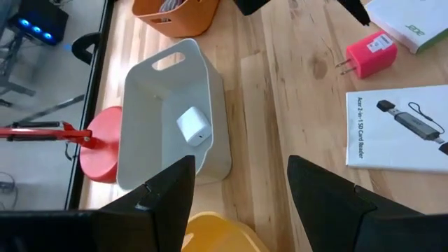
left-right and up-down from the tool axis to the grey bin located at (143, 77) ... left 0.146 m, up 0.007 m
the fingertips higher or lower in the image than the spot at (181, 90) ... lower
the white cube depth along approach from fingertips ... 0.218 m
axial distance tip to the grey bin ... 0.282 m
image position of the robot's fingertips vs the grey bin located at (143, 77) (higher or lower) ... lower
